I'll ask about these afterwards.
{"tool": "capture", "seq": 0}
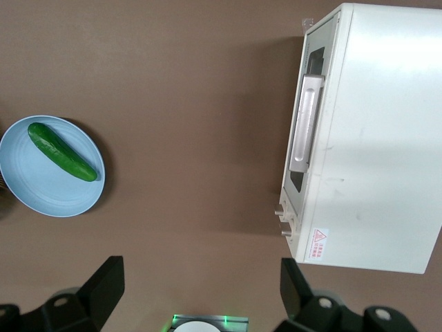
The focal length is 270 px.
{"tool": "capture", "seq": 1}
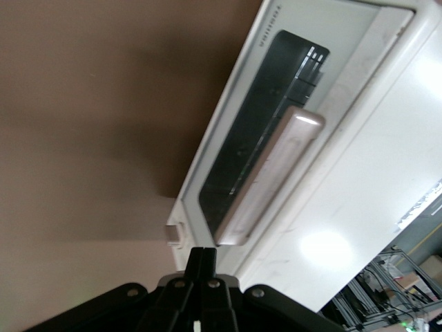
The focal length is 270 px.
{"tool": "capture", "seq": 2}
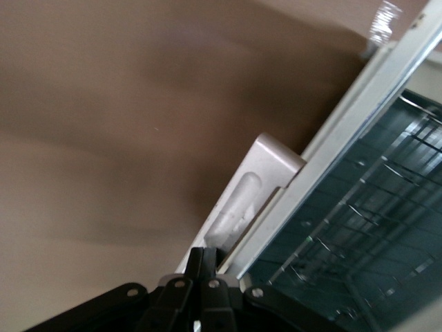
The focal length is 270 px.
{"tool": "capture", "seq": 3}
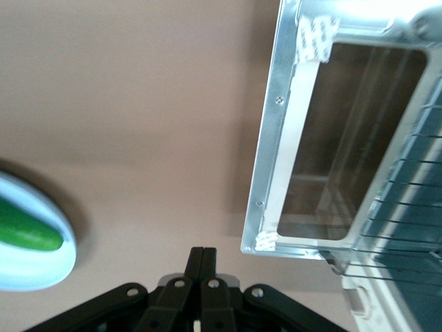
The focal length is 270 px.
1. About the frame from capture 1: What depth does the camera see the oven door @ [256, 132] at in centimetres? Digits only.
32.3
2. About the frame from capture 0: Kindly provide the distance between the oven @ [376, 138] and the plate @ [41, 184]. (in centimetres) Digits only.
65.7
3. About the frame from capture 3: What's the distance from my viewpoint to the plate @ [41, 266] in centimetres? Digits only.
39.5
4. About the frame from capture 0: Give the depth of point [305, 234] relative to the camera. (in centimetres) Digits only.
38.9
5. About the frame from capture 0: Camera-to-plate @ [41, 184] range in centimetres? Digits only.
58.9
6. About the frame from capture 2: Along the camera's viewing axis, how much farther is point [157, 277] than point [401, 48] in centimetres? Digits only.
24.6
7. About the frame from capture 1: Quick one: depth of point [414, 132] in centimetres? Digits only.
19.8
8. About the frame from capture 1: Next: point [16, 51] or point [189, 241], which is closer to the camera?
point [16, 51]
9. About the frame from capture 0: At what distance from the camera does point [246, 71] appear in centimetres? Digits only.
52.0
